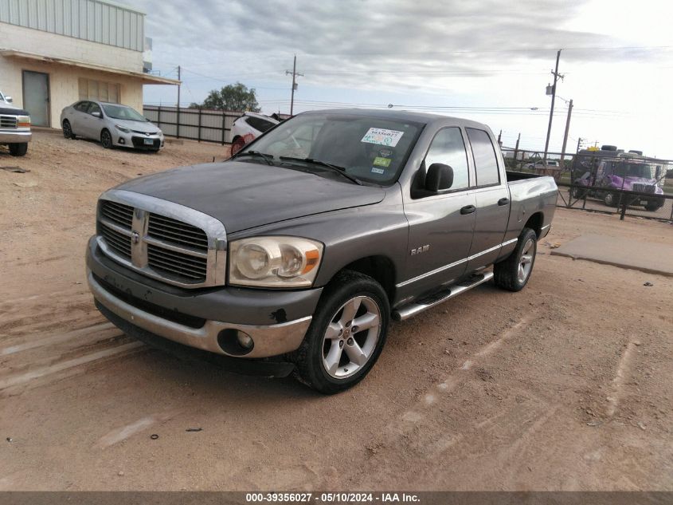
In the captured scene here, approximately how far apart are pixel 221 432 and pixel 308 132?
2609mm

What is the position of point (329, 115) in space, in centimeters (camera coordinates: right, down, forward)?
(-6, -121, 459)

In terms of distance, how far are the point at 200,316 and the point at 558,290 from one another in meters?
5.01

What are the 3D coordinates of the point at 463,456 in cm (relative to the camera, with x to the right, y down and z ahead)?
(71, 114, 292)

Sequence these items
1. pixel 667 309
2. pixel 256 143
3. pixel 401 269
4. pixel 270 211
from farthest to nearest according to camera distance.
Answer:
pixel 667 309 > pixel 256 143 > pixel 401 269 > pixel 270 211

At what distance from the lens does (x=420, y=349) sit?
14.3 ft

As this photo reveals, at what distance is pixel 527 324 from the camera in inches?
203

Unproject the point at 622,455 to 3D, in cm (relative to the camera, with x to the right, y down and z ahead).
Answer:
(168, 119, 305)

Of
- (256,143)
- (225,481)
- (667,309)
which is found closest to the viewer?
(225,481)

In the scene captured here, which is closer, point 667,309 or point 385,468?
point 385,468

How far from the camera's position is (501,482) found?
8.97ft

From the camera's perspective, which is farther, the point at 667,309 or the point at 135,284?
the point at 667,309

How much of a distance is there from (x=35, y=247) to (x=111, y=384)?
3.91 meters

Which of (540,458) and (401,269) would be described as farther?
(401,269)

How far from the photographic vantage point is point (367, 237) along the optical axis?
130 inches

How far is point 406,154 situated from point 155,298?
207 cm

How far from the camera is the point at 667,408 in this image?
364cm

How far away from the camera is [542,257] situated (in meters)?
8.37

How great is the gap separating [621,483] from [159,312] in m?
2.73

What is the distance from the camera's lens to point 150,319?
3.04 metres

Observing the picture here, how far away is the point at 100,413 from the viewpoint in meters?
3.03

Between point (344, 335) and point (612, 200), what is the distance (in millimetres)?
16316

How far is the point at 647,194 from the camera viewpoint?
1409 cm
